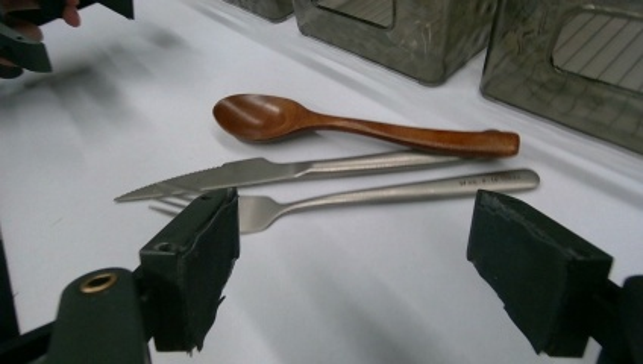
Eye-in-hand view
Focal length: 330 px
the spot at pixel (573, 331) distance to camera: 0.066 m.
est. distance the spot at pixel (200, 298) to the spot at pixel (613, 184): 0.182 m.
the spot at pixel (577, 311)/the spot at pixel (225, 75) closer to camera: The spot at pixel (577, 311).
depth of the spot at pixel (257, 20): 0.333 m.
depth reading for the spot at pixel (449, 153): 0.172 m.
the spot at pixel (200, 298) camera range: 0.070 m.
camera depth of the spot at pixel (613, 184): 0.152 m.
